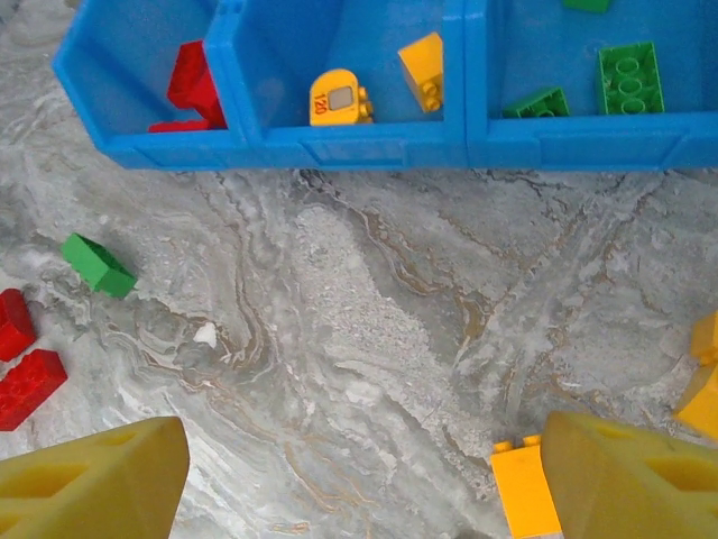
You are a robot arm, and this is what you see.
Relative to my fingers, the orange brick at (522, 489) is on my right.
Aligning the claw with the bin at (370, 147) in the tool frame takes 0.7 cm to the right and 2.1 cm up.
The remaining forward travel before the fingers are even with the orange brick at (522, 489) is 7.7 cm.
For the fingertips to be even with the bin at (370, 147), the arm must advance 22.8 cm.
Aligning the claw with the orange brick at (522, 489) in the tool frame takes 7.8 cm to the right and 11.5 cm down.
